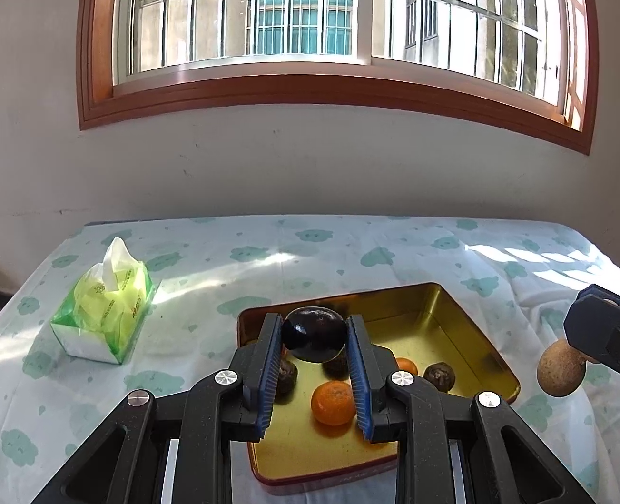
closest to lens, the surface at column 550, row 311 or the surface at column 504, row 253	surface at column 550, row 311
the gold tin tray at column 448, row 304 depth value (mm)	309
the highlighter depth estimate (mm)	Not found
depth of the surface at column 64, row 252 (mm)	446
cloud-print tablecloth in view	Yes
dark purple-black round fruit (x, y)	column 313, row 335
